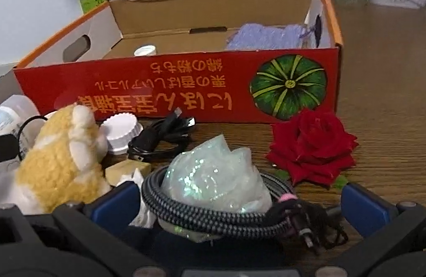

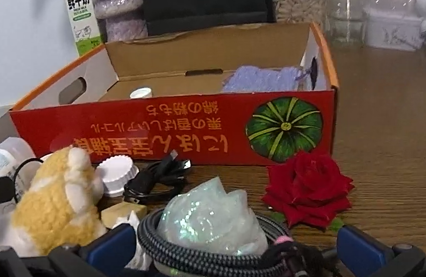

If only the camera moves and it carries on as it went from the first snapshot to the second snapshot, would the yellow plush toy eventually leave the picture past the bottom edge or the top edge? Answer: the bottom edge
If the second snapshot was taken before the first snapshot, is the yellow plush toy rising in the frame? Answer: yes
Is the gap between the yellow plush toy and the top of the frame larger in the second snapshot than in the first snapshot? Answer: yes
